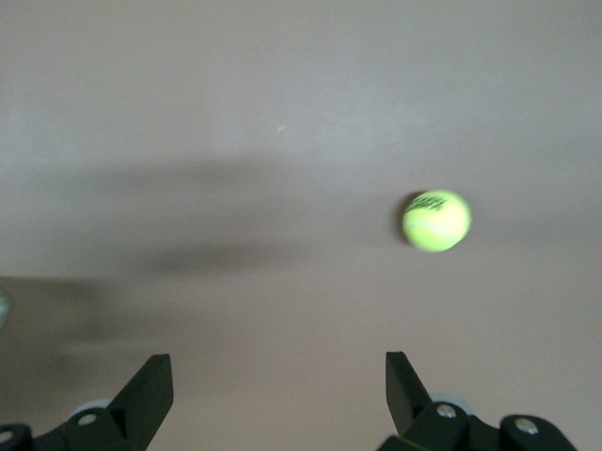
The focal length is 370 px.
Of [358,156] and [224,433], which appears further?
[224,433]

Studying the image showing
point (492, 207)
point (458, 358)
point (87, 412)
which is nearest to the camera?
point (87, 412)

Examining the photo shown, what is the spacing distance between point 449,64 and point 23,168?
0.490 meters

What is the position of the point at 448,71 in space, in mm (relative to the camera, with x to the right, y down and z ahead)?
(164, -175, 408)

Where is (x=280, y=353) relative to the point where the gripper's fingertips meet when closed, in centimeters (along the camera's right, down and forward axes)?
(-1.8, 10.3, 30.3)

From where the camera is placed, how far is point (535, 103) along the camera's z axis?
16.58 inches

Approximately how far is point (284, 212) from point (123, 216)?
0.186 metres

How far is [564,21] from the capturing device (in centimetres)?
40.4

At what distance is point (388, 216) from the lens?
0.439m

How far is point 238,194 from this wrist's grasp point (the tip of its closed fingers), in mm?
283

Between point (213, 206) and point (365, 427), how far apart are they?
1.195 ft

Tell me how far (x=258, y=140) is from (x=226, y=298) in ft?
0.636

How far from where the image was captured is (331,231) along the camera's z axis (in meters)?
0.438

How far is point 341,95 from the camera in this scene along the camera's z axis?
0.407m

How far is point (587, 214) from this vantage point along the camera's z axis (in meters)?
0.453

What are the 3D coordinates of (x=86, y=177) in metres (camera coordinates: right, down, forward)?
(-0.245, -0.056, 0.407)

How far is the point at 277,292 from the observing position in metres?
0.449

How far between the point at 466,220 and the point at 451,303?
0.425 ft

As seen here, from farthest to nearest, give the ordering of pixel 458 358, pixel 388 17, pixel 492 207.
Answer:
pixel 458 358 → pixel 492 207 → pixel 388 17

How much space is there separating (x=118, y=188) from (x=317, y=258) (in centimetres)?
24.5

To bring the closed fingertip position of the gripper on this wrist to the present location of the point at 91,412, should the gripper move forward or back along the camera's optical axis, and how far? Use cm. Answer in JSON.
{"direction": "back", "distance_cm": 6.0}

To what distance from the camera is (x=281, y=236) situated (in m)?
0.435

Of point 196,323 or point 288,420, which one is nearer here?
point 196,323

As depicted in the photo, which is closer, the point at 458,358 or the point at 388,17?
the point at 388,17

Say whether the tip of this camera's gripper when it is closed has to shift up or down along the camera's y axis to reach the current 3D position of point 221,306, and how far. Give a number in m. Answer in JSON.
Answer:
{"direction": "down", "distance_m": 0.039}

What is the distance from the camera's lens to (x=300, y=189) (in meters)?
0.425

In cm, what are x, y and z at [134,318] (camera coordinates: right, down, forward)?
(-20.8, 11.3, 44.4)
